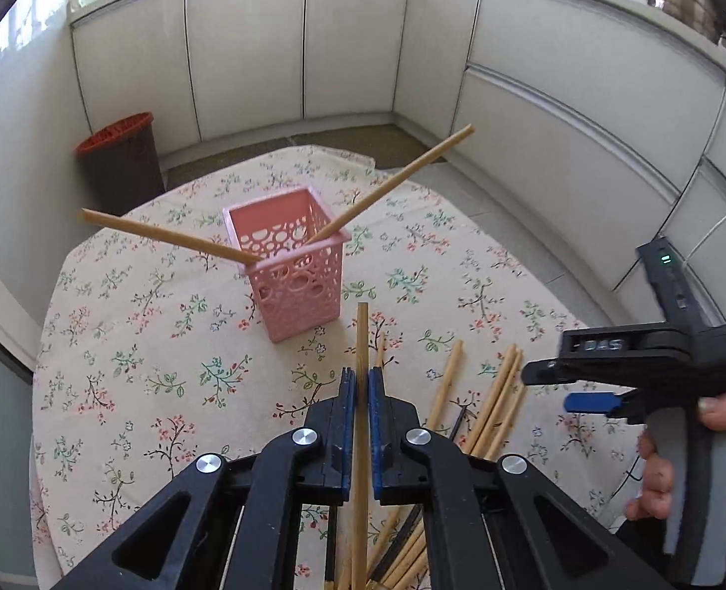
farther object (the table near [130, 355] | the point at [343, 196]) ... the point at [343, 196]
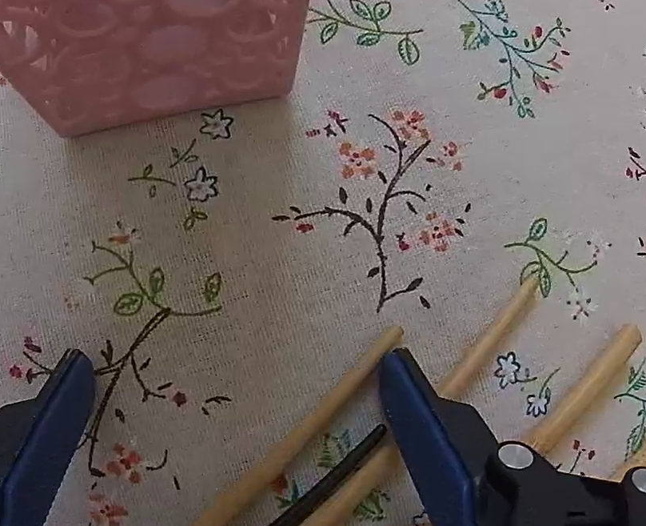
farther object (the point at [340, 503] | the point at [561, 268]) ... the point at [561, 268]
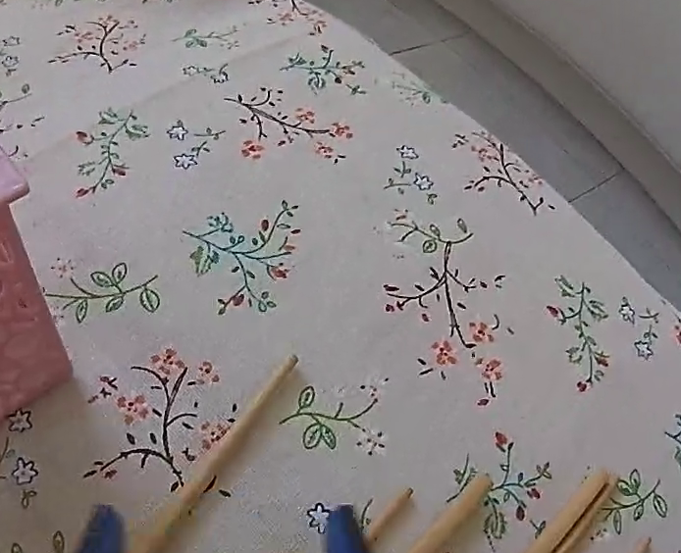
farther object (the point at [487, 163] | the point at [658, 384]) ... the point at [487, 163]
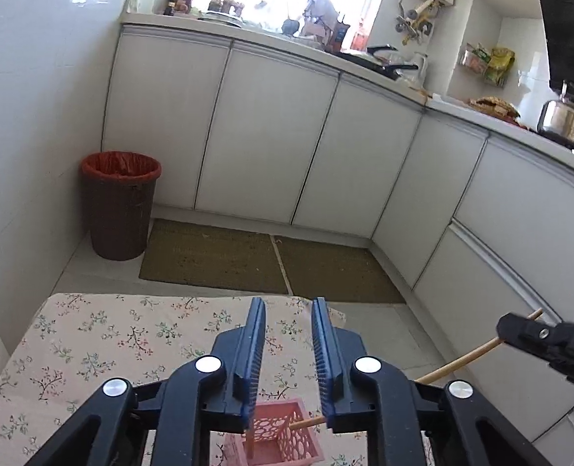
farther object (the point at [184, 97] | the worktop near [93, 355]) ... the point at [184, 97]
